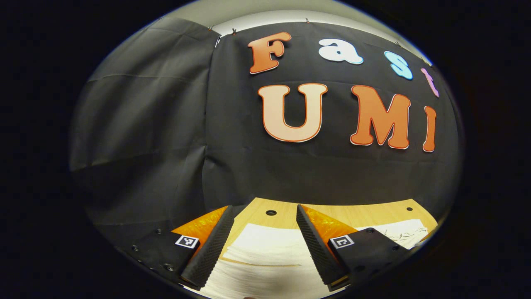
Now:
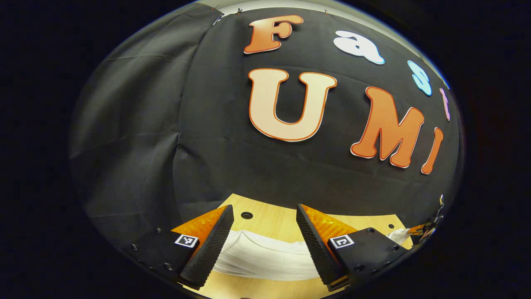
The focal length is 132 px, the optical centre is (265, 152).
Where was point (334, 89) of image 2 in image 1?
[326, 94]
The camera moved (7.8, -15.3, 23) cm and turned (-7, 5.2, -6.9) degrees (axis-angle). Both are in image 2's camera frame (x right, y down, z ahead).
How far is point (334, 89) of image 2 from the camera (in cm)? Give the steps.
Same point in image 1: (326, 94)
Lens distortion: too large to triangulate
Depth by eye: about 38.3 cm
